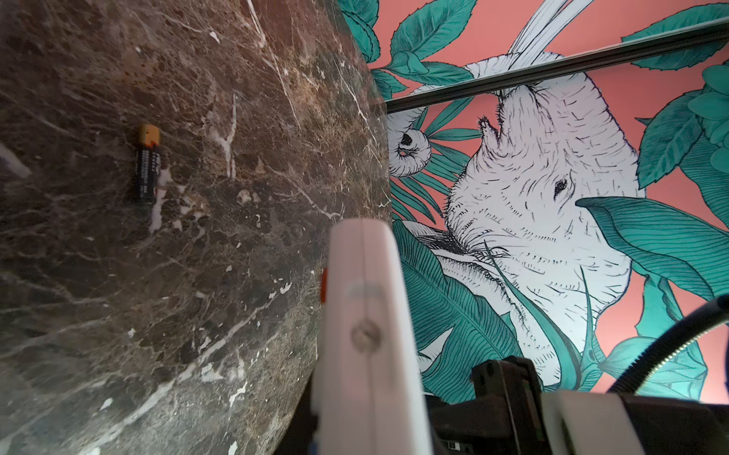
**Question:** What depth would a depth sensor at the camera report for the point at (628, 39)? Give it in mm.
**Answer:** 663

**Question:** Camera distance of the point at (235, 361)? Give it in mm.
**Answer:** 206

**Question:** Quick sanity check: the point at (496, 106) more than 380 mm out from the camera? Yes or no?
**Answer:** Yes.

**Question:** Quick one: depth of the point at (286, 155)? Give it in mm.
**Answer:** 291

